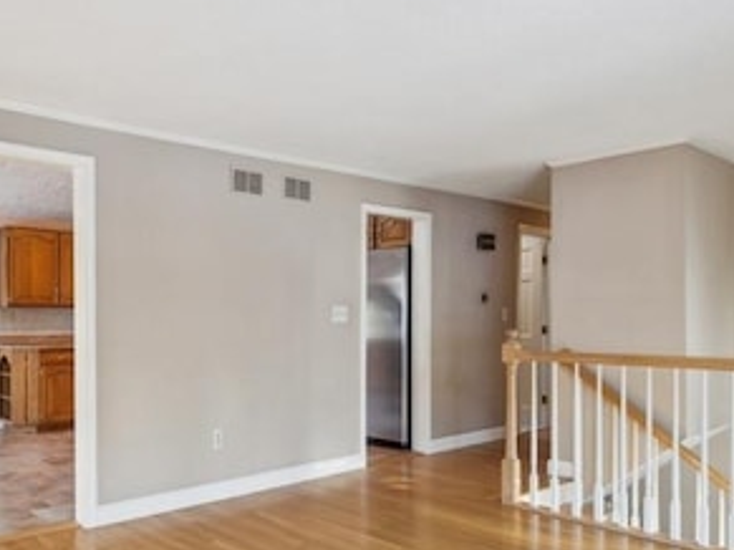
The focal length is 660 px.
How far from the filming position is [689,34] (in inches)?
128

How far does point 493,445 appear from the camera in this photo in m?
6.63

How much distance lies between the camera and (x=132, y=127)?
12.7 ft

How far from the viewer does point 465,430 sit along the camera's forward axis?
658cm

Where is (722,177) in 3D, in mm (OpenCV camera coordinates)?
(2500, -692, 5816)

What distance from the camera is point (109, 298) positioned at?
3.72 metres

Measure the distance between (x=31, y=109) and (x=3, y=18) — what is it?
1079mm

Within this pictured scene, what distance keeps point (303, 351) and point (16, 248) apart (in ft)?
13.2

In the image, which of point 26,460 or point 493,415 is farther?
point 493,415

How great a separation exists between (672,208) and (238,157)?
2959 millimetres

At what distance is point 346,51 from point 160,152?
156cm

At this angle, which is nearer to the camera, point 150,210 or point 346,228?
point 150,210

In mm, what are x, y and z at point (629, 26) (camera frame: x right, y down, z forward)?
(993, -993, 3110)

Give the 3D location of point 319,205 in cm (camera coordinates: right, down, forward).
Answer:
(-41, -52, 514)

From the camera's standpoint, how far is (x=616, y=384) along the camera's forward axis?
530 centimetres

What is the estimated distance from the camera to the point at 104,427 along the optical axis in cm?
365

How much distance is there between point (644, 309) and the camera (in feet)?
17.3

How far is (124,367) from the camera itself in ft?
12.4

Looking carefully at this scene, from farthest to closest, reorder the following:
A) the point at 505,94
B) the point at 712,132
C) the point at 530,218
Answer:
1. the point at 530,218
2. the point at 712,132
3. the point at 505,94

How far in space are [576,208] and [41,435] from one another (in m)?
5.37

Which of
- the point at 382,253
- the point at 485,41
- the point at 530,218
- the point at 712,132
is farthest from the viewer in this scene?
the point at 530,218

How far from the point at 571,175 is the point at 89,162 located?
3647 millimetres

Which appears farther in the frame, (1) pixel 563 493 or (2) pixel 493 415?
(2) pixel 493 415
